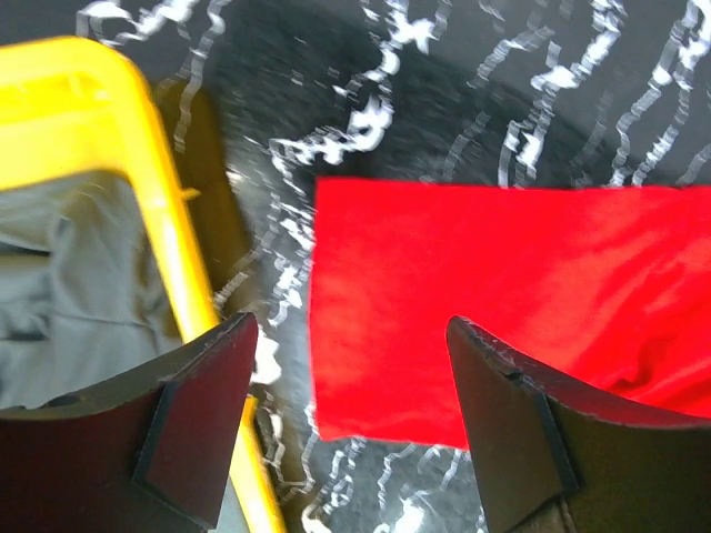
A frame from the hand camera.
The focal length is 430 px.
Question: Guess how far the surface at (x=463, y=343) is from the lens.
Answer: 13.3cm

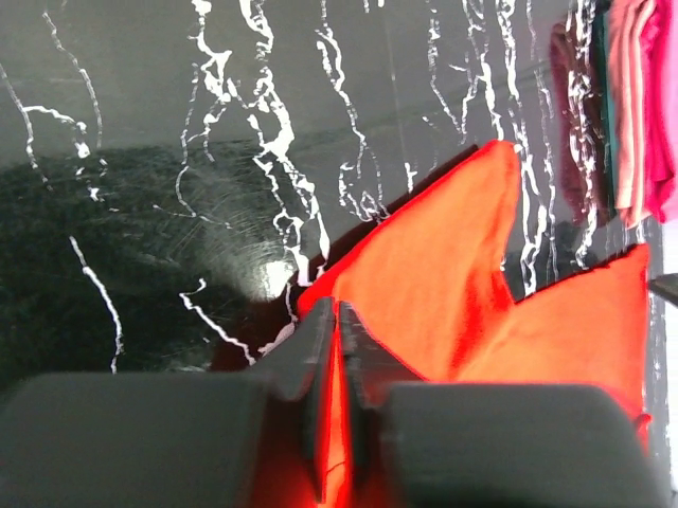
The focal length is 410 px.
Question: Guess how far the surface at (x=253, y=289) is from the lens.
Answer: 16.7cm

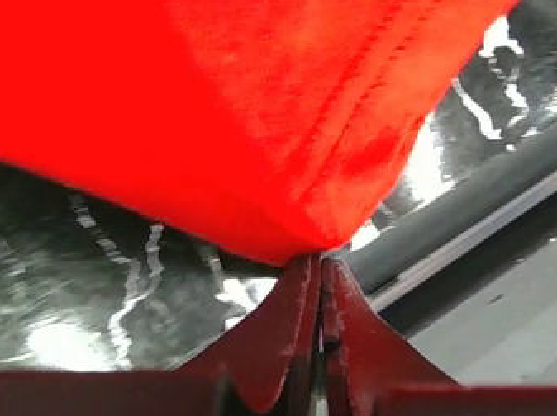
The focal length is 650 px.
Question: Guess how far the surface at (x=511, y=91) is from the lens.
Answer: 15.2cm

